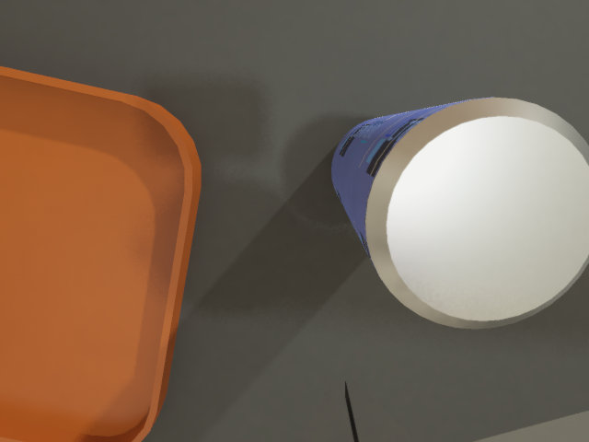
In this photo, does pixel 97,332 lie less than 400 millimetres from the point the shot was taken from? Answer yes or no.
yes

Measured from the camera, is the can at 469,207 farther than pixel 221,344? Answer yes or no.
no

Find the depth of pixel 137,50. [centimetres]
approximately 21.1 centimetres

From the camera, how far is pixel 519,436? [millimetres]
approximately 1303 millimetres

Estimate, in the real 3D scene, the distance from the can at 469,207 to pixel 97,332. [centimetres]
approximately 22.5 centimetres

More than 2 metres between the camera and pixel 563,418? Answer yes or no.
no

